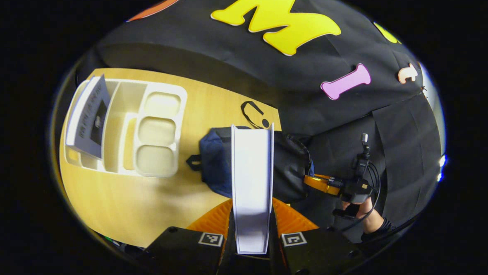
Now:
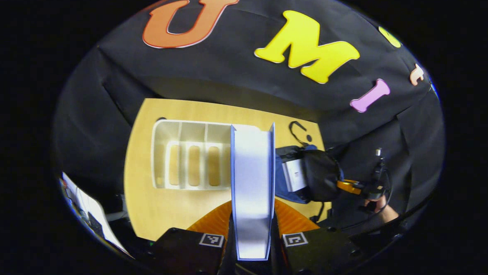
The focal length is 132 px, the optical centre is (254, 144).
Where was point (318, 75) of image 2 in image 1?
[284, 44]
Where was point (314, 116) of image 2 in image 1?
[274, 98]
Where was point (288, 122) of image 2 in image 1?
[241, 101]
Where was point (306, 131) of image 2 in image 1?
[263, 115]
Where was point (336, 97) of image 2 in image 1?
[304, 74]
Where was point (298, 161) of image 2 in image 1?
hidden
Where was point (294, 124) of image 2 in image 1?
[248, 104]
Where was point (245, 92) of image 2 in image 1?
[190, 57]
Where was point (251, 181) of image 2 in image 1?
moved
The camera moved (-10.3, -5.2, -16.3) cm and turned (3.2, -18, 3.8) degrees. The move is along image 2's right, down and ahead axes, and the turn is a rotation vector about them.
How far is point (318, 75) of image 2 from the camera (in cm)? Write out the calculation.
In image 1: (284, 44)
Lens distortion: too large to triangulate
Depth by eye ~ 47.1 cm
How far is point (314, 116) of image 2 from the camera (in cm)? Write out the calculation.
In image 1: (274, 98)
Lens distortion: too large to triangulate
Depth by eye ~ 81.1 cm
